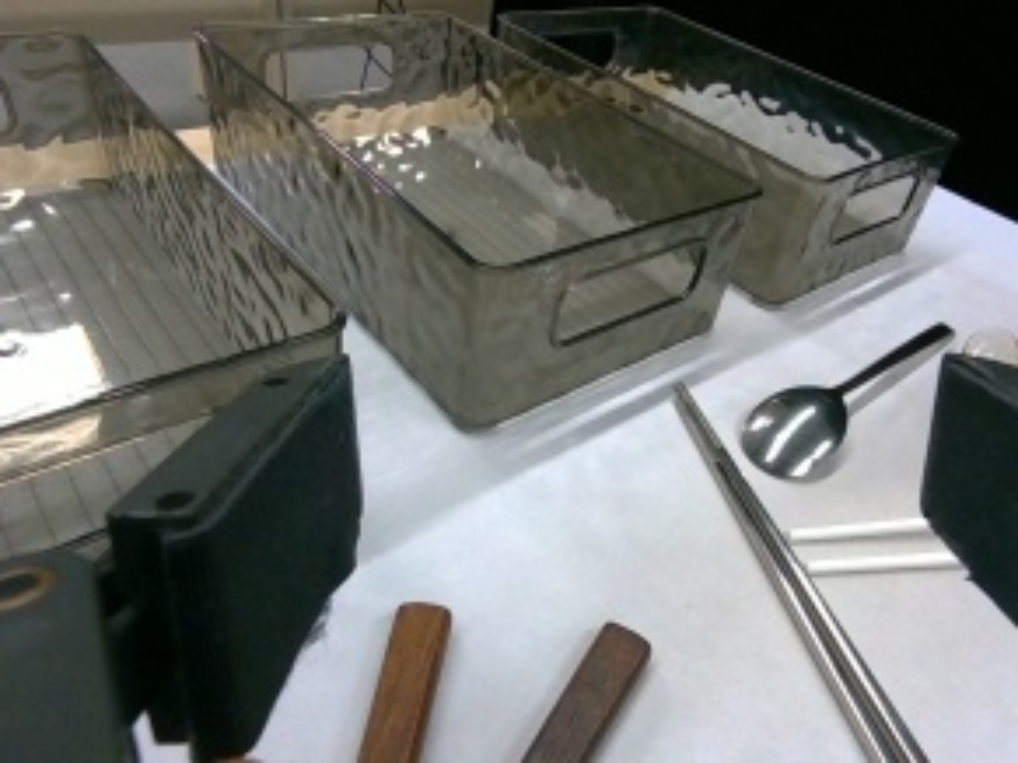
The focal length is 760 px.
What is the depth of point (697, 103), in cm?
58.0
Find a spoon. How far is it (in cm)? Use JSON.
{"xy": [792, 435], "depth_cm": 31.4}
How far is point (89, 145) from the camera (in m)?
0.375
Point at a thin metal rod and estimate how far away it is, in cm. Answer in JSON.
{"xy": [792, 586], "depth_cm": 26.0}
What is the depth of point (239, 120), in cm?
37.2
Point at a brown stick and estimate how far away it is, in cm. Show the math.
Location: (421, 621)
Edge pixels: (381, 679), (435, 692)
Span in the image = √((435 - 381)² + (692 - 679)²) = 56 px
True span ≈ 1.5 cm
Distance = focal length · true span / span in the image = 760 · 1.5 / 56 = 20.4 cm
